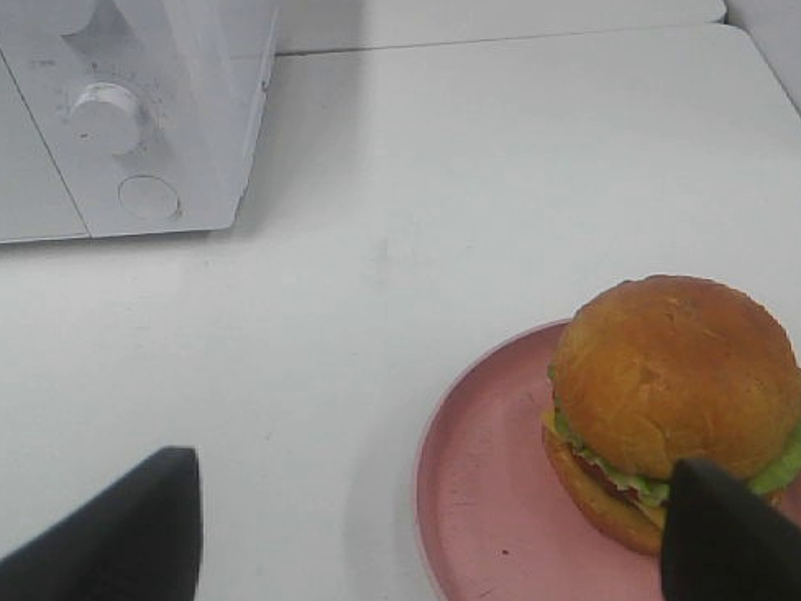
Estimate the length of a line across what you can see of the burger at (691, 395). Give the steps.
Actual size ≈ 11.6 cm
Edges: (553, 465), (791, 346)
Size in the image = √((791 − 553)² + (465 − 346)²) = 266 px
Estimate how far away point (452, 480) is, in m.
0.400
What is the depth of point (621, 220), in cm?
52.4
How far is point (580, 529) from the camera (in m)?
0.379
